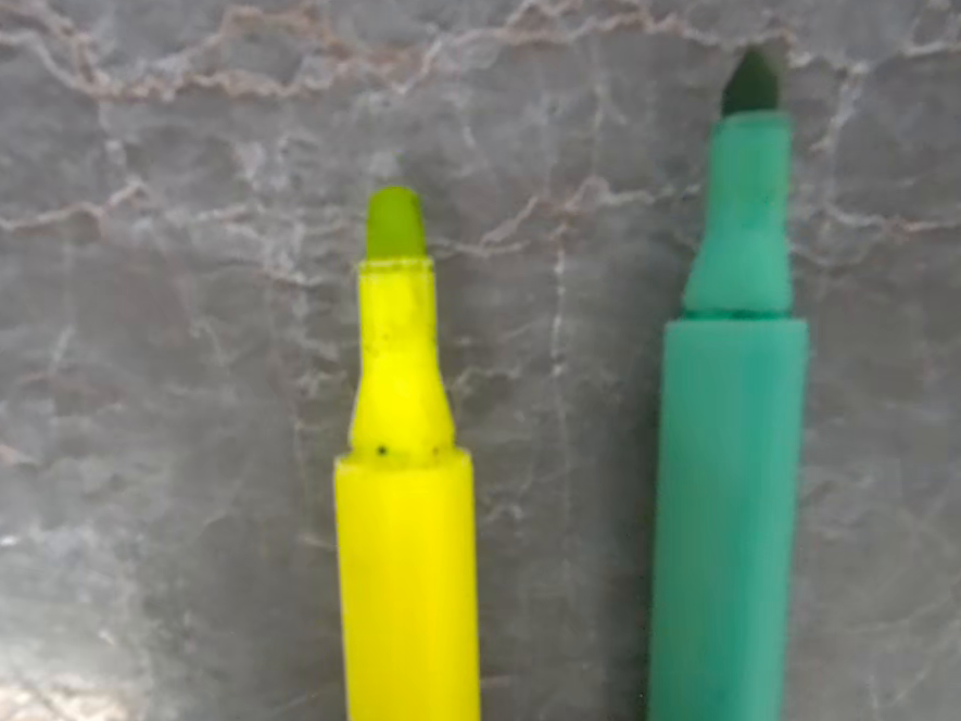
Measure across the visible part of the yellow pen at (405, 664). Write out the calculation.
Real size ≈ 1.4 cm
Edges: (346, 666), (477, 662)
Size in the image = √((477 − 346)² + (666 − 662)²) = 131 px
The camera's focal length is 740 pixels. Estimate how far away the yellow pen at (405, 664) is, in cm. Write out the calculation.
Distance = focal length × real size / size in the image = 740 × 1.4 / 131 = 7.9 cm
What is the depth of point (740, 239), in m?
0.077
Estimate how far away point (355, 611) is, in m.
0.078
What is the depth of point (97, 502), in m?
0.085
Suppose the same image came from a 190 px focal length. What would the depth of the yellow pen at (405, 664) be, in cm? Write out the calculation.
Distance = focal length × real size / size in the image = 190 × 1.4 / 131 = 2.0 cm
